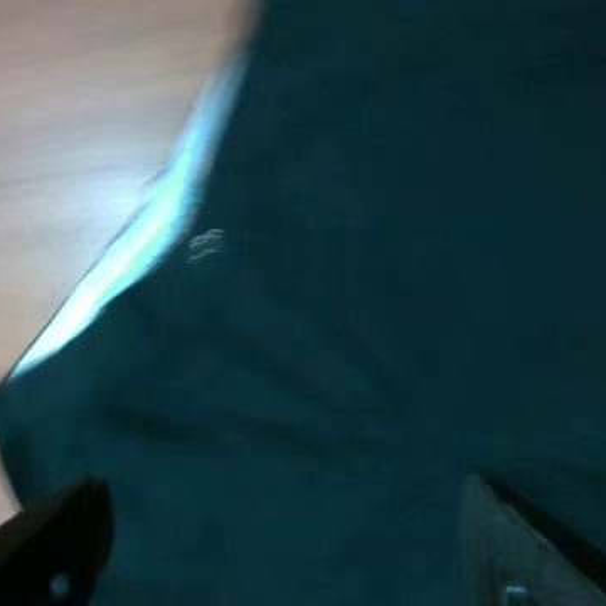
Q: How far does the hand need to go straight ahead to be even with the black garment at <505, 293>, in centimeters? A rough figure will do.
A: 20 cm.
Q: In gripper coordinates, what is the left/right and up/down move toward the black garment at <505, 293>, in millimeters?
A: Right 117 mm and down 47 mm.
